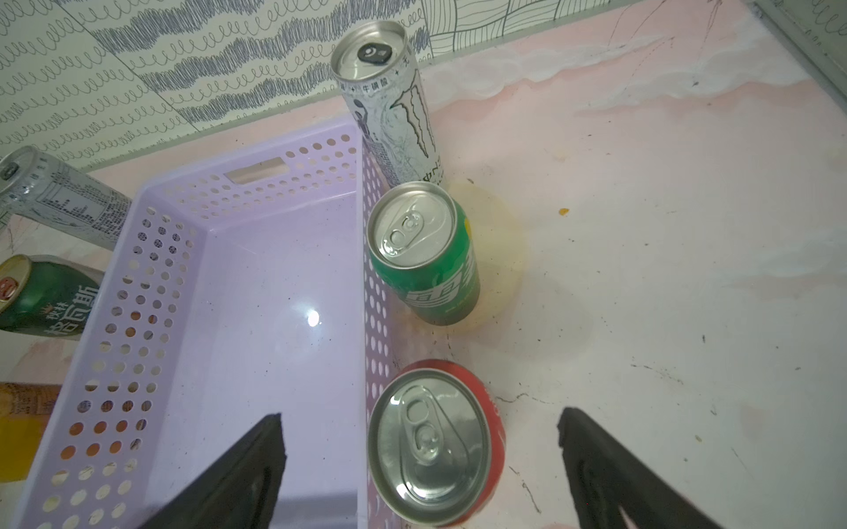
The in-plane displacement between the gripper axis and the slim silver can at pixel (388, 105) amounts to 2.3 centimeters left and 8.5 centimeters up.
Straight-line range from the fingertips to the red can at pixel (430, 444): 3.9 centimeters.
To point right at the green can at pixel (422, 253), I need to shift 0.0 centimeters right and 1.7 centimeters up.
Along the gripper's pointing direction, the slim silver can at pixel (388, 105) lies ahead of the fingertips by 16.0 centimeters.
